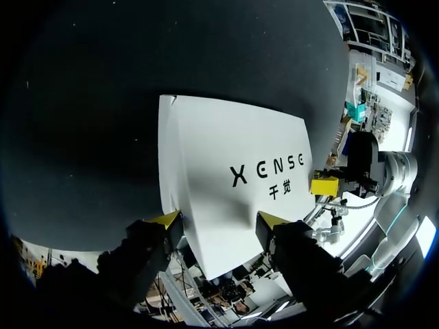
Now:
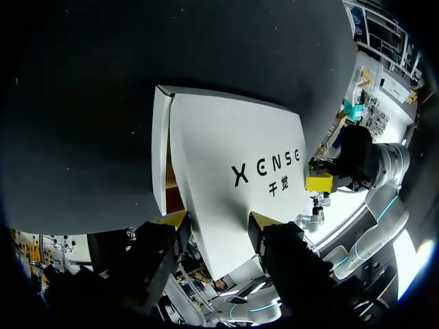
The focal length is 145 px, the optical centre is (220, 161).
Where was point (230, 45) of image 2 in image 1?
[223, 55]
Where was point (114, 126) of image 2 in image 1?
[118, 137]
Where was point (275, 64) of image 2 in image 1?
[270, 69]
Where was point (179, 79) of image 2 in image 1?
[179, 89]
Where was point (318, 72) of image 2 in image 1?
[314, 74]
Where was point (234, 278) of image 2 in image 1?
[256, 301]
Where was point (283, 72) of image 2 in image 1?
[280, 78]
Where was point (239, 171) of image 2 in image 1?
moved
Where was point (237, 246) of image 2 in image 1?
moved
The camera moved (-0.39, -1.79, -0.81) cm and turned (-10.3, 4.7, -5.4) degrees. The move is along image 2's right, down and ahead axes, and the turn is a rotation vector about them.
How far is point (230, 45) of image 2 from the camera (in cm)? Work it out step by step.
In image 1: (223, 55)
Lens distortion: too large to triangulate
Estimated depth ≈ 11.1 cm
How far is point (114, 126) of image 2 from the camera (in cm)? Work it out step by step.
In image 1: (118, 137)
Lens distortion: too large to triangulate
Estimated depth ≈ 10.3 cm
